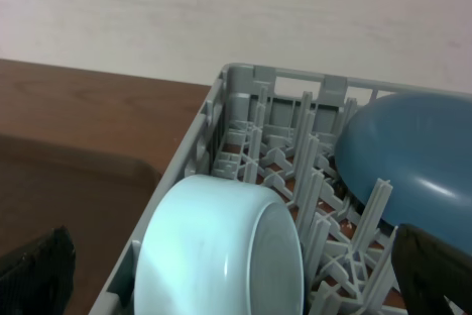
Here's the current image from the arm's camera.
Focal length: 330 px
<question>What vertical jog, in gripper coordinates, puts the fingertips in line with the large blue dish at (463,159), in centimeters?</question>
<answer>It's 6 cm down in the gripper's frame.</answer>
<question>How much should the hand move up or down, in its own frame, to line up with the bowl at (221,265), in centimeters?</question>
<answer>Go 4 cm down.</answer>
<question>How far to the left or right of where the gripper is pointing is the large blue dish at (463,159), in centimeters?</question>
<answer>That's 20 cm right.</answer>
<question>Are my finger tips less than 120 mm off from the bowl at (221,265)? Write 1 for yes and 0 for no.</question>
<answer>1</answer>
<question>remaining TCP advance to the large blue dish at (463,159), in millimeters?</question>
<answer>167 mm ahead.</answer>
